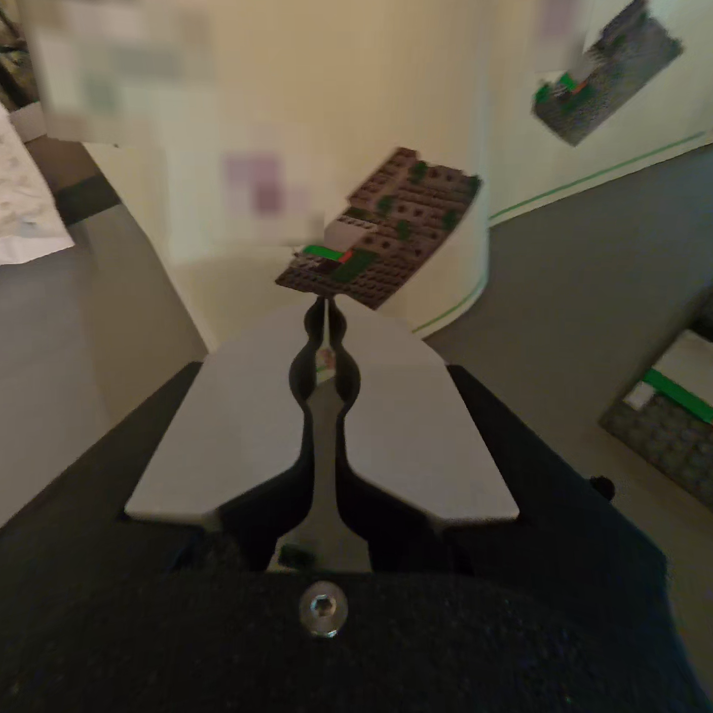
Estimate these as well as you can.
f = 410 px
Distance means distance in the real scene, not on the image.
Operator: How much distance lies between pixel (693,97) and pixel (480,299), point to point?
Robot: It's about 18.9cm.
Operator: camera to pixel (688,200) longer than camera to pixel (5,446)?
Robot: Yes.
Operator: So which is further, pixel (492,233) or pixel (257,681)?
Robot: Pixel (492,233) lies farther out.
